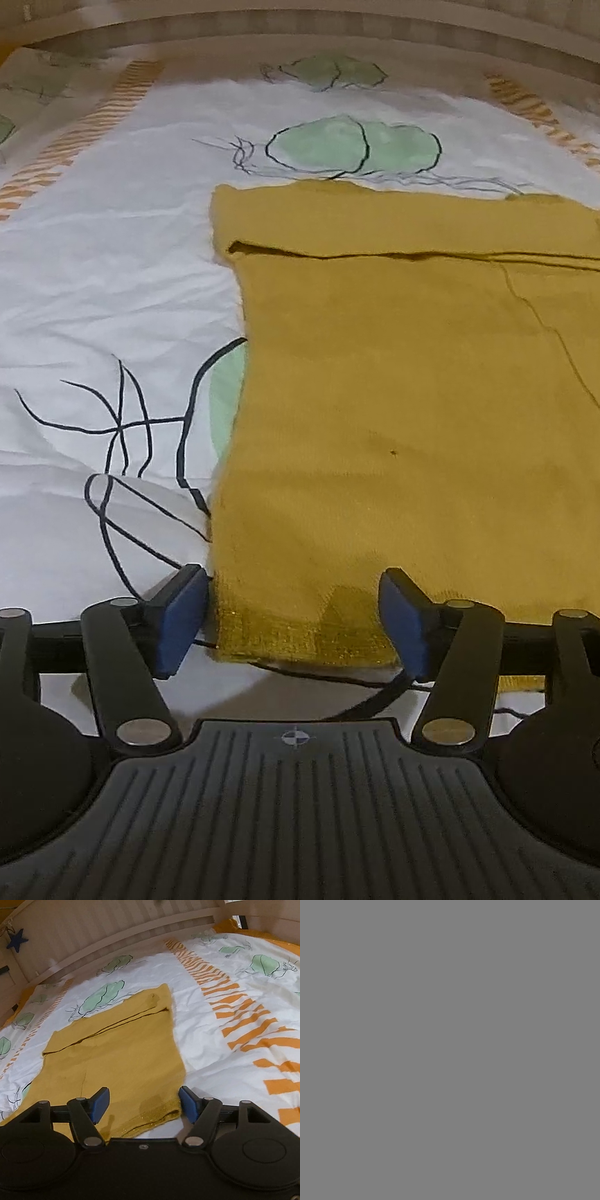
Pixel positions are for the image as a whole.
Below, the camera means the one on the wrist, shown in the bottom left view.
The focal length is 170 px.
[INFO] point-to-point distance the dark blue star ornament at pixel (16, 941)–the spot at (259, 1040): 72.7 inches
[INFO] the dark blue star ornament at pixel (16, 941) distance to camera: 38.3 inches
[INFO] depth reading for the spot at (55, 995): 42.7 inches
[INFO] camera depth of the spot at (220, 1008): 12.8 inches
